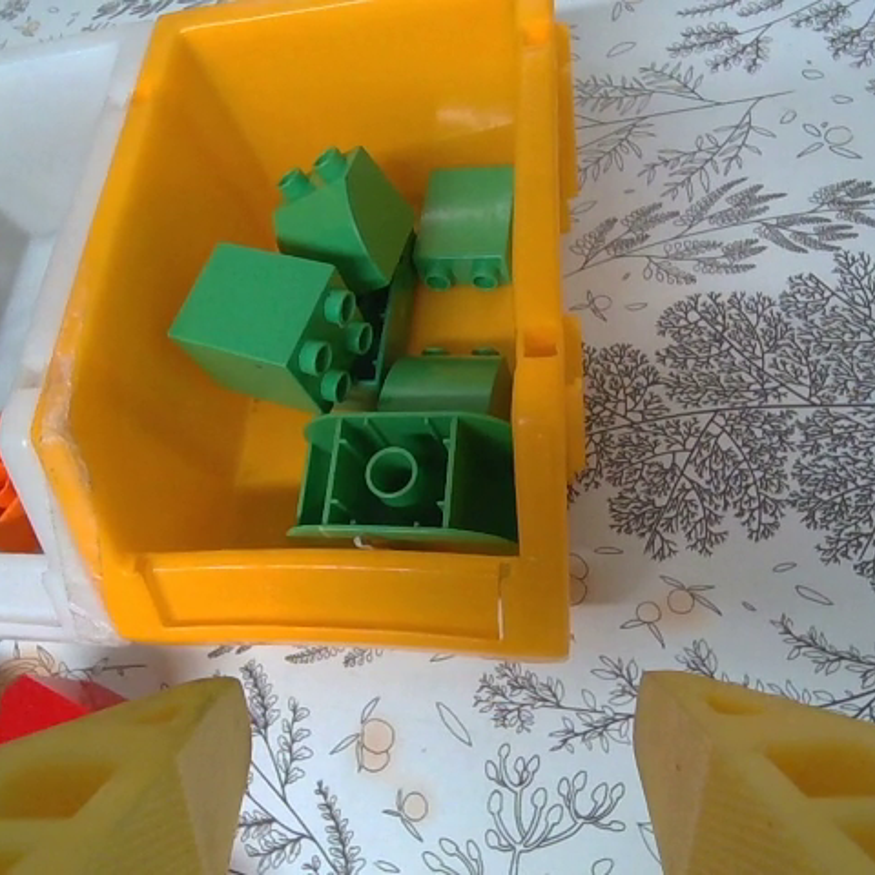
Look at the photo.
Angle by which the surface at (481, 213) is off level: 4°
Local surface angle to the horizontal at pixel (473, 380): 24°
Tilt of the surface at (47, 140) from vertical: 1°
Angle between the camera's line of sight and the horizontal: 64°
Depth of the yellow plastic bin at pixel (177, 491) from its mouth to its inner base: 7.6 centimetres
